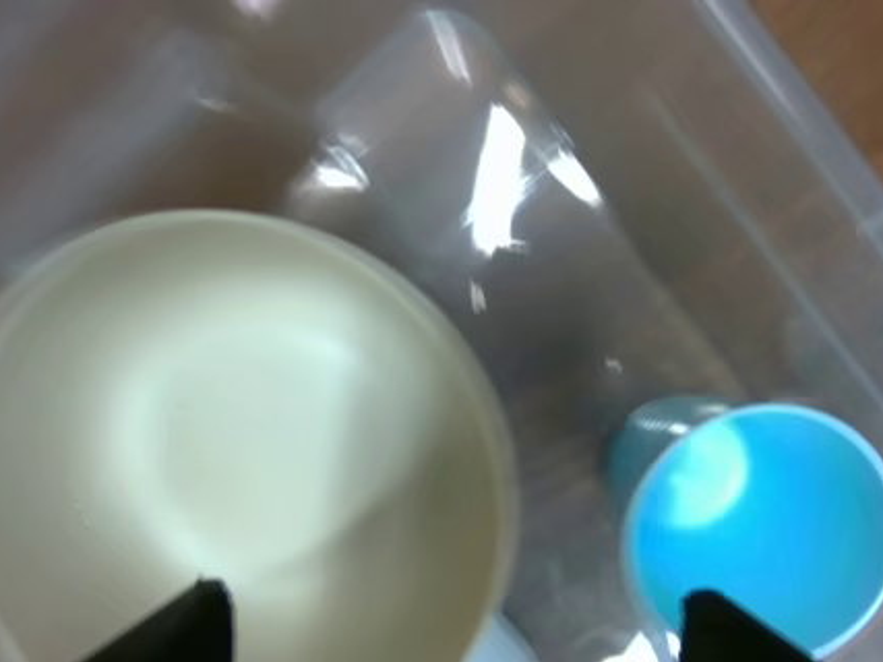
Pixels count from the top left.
Query: For the quickest grab of the white bowl at pixel x=207, y=410, should the gripper parked at the right or left edge of the picture be used?
Result: Left.
Query: In a selfie-style mirrored version of this photo, is the white bowl at pixel x=207, y=410 on the right side?
Result: Yes.
